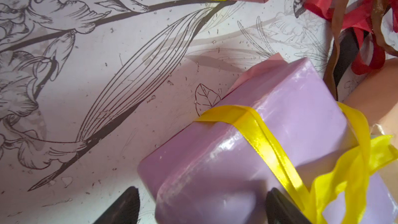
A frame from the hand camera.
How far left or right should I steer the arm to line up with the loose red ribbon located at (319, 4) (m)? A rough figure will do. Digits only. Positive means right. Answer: +0.15
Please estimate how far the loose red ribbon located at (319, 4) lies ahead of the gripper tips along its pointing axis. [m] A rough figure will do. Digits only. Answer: 0.19
